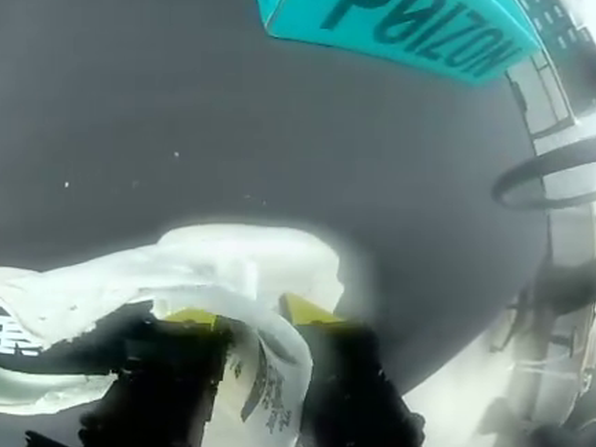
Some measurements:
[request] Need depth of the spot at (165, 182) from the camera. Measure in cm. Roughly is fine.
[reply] approximately 20 cm
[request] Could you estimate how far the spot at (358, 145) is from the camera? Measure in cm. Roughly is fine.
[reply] approximately 27 cm
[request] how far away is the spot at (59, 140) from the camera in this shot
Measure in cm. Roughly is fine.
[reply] approximately 16 cm
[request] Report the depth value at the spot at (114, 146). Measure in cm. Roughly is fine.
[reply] approximately 18 cm
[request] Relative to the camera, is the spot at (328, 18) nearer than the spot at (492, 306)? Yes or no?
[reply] yes
